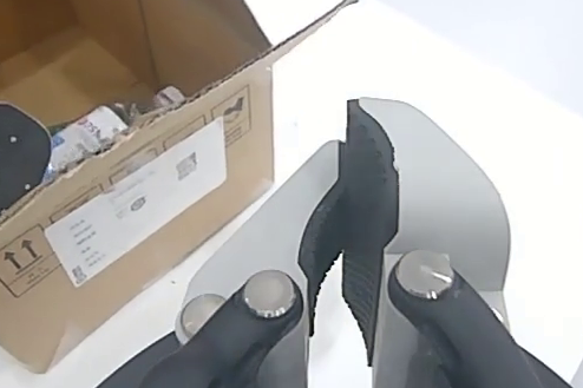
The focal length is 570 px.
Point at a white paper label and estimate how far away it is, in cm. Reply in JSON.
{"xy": [171, 181], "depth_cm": 36.9}
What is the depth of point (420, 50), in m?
0.624
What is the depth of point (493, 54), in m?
1.527
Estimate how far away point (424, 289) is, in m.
0.084
